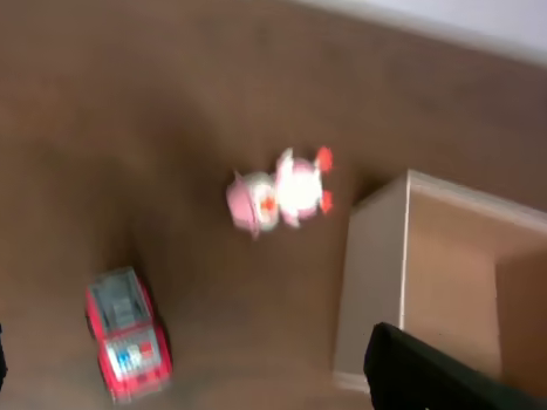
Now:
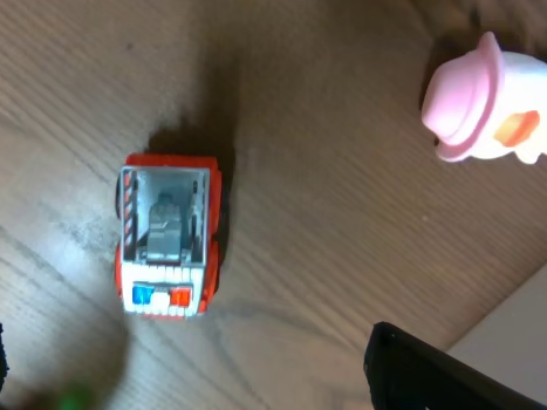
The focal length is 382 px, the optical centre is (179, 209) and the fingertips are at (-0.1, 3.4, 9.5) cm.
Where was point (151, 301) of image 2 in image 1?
[129, 354]
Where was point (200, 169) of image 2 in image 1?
[127, 269]
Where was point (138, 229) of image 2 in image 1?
[106, 312]
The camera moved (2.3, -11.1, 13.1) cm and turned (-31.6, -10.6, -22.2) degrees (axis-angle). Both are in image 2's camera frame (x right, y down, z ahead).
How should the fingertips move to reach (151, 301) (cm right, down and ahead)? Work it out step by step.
Match in image 1: (129, 354)
Lens distortion: small
With the camera's turn undone = (129, 354) rotated by (31.6, 10.6, 22.2) degrees = (192, 126)
Parallax in y = 126 - 301 = -175 px
Pixels from centre = 126 - 209 = -83 px
Depth = (focal length * move down - pixels from centre * move ahead) / parallax = (382 * (-11.1) - (-83) * 13.1) / (-175) = (-4240.2 - (-1087.3)) / (-175) = -3152.9 / (-175) = 18.0 cm
Right of the camera = (x - centre x) * depth / focal length = (151 - 179) * 18.0 / 382 = -1.3 cm
Down from the camera = (y - centre y) * depth / focal length = (301 - 209) * 18.0 / 382 = 4.3 cm
From the fingertips = (right, down, depth) - fingertips = (-1.3, 4.3, 18.0) - (-0.1, 3.4, 9.5) = (-1.2, 0.9, 8.5) cm
If I closed now, would that point be between the fingertips? no
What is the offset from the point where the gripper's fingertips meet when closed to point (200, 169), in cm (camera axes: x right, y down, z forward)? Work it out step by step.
Match in image 1: (127, 269)
Lens distortion: small
With the camera's turn undone = (127, 269) rotated by (31.6, 10.6, 22.2) degrees = (220, 43)
Parallax in y = 43 - 169 = -126 px
Pixels from centre = 43 - 209 = -166 px
Depth = (focal length * move down - pixels from centre * move ahead) / parallax = (382 * (-11.1) - (-166) * 13.1) / (-126) = (-4240.2 - (-2174.6)) / (-126) = -2065.6 / (-126) = 16.4 cm
Right of the camera = (x - centre x) * depth / focal length = (200 - 179) * 16.4 / 382 = 0.9 cm
Down from the camera = (y - centre y) * depth / focal length = (169 - 209) * 16.4 / 382 = -1.7 cm
From the fingertips = (right, down, depth) - fingertips = (0.9, -1.7, 16.4) - (-0.1, 3.4, 9.5) = (1.0, -5.1, 6.9) cm
If I closed now, would that point be between the fingertips? no
